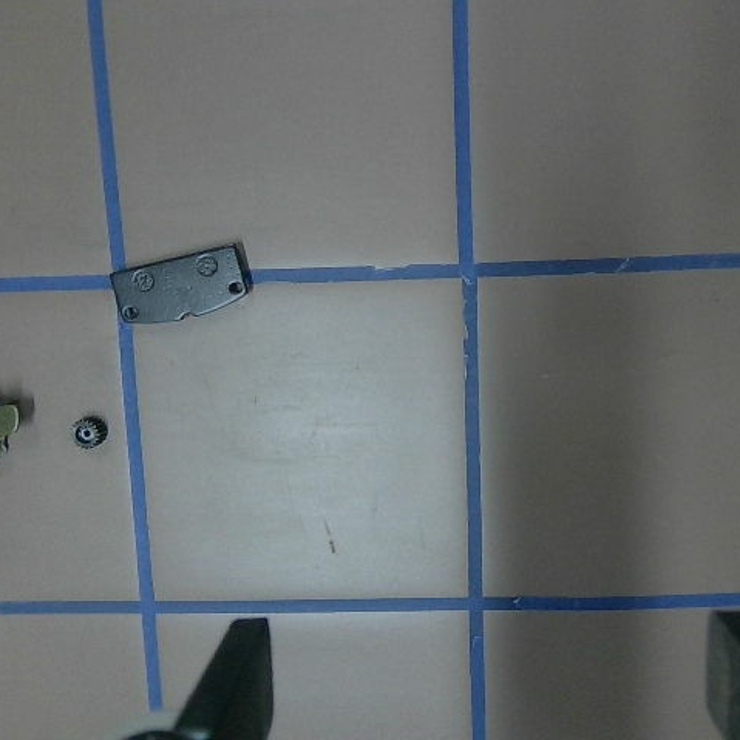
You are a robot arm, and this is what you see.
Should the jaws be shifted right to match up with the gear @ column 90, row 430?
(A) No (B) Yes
A
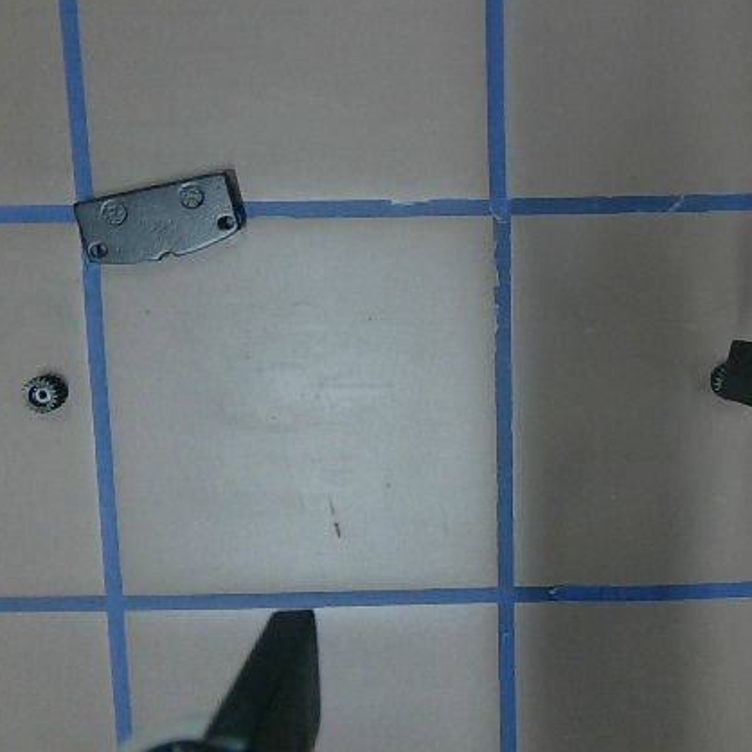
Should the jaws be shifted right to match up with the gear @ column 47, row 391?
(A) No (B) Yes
A
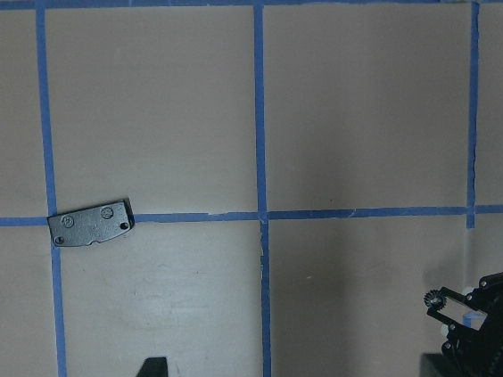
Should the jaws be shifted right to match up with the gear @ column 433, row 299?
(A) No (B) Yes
B
